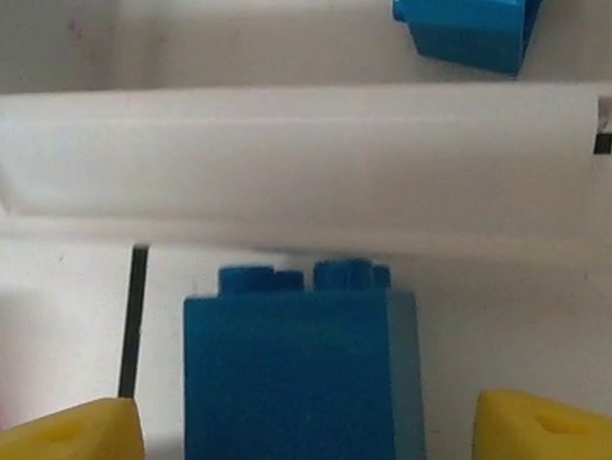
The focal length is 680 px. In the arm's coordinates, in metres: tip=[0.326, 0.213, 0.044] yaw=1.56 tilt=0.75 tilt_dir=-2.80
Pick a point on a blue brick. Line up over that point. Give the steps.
Blue brick: at (297, 452)
Where the gripper would land: (307, 431)
Offset right in the picture: about -0.002 m
Offset up in the picture: about -0.003 m
Picture right, in the arm's axes = (cos(yaw), sin(yaw)) = (cos(1.56), sin(1.56)) = (0.011, 1.000)
Picture up, in the arm's axes = (-sin(yaw), cos(yaw)) = (-1.000, 0.011)
Move = offset right * picture right + offset up * picture up = -0.002 * (0.011, 1.000) + (-0.003) * (-1.000, 0.011) = (0.003, -0.002) m
Goal = tip + move = (0.326, 0.213) + (0.003, -0.002) = (0.329, 0.211) m
Length of the move = sqrt(0.003^2 + (-0.002)^2) = 0.004 m
Lined up already (within 0.02 m)? 0.004 < 0.02, so yes
